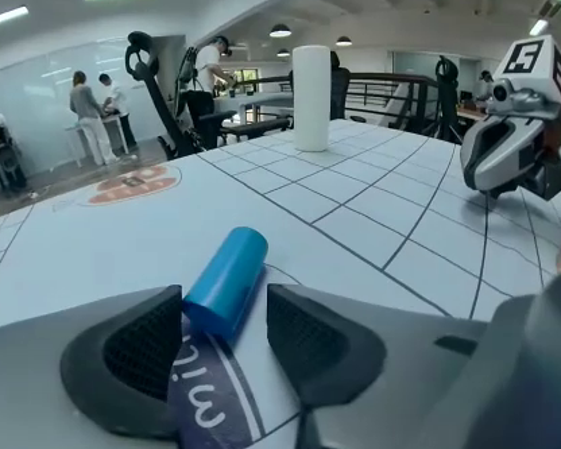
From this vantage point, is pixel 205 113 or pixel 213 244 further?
pixel 205 113

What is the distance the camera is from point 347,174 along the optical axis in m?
0.28

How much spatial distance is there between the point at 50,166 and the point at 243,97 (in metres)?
4.30

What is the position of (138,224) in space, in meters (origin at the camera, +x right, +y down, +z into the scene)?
(-0.141, 0.005, 0.173)

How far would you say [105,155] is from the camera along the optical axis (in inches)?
96.80

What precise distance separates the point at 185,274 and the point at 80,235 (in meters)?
0.14

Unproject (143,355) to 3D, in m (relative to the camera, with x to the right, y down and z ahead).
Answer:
(-0.055, 0.062, 0.072)

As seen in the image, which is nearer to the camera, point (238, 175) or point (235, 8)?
point (238, 175)

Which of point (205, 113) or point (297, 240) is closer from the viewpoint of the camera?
point (297, 240)

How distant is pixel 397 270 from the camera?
149 mm

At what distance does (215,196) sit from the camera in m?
0.22

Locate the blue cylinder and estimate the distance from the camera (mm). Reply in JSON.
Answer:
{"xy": [225, 274], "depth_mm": 107}

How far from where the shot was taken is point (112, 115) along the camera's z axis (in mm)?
2510

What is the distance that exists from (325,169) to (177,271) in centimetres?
23.8

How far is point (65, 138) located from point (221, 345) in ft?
16.69

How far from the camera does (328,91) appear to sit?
0.994 ft

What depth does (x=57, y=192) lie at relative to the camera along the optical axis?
169.4 cm

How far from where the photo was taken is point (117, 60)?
7.867 feet
